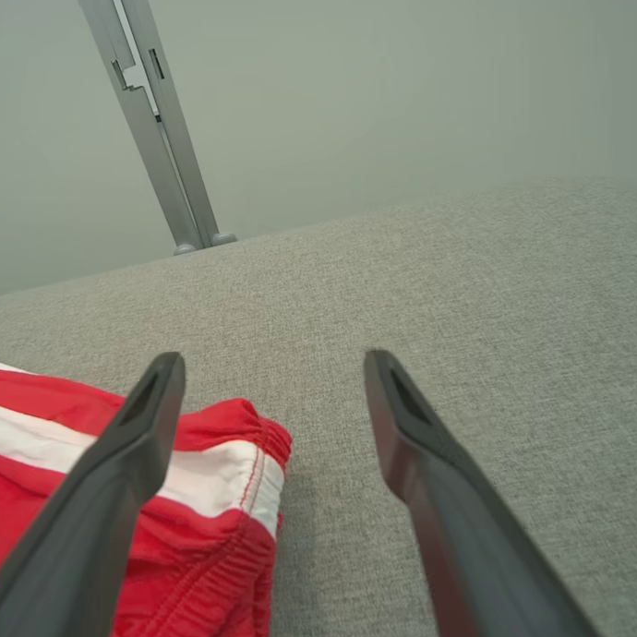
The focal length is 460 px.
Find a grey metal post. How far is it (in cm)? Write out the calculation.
Pixel: (157, 126)
Edge pixels: (130, 129), (180, 110)
Apparent size = √((180 − 130)² + (129 − 110)²) = 53 px
Physical size ≈ 6.9 cm
Depth = focal length × physical size ÷ apparent size = 460 × 6.9 ÷ 53 = 59.9 cm
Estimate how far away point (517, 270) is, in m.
0.273
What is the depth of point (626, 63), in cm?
57.8
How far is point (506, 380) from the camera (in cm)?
21.0
